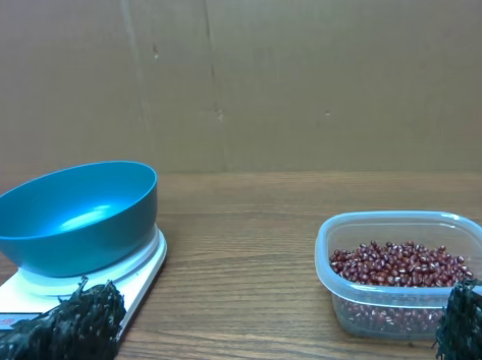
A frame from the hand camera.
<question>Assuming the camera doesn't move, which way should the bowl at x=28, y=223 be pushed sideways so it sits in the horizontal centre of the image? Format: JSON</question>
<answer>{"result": "right"}</answer>
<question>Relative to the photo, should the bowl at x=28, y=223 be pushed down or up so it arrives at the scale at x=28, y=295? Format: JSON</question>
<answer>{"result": "down"}</answer>
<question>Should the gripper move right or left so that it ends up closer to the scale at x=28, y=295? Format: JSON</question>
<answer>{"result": "left"}</answer>
